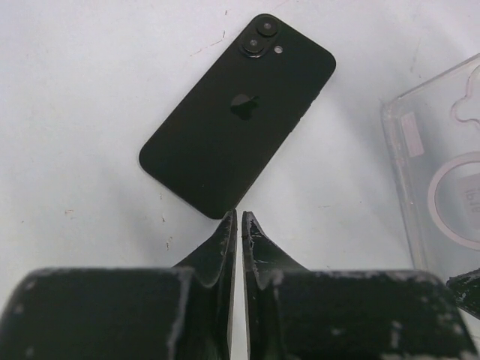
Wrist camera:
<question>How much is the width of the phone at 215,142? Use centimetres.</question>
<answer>6.9 cm</answer>
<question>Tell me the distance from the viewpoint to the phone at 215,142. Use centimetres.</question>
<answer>18.9 cm</answer>
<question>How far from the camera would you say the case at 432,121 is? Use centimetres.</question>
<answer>20.7 cm</answer>
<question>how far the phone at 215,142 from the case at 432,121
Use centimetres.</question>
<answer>15.5 cm</answer>
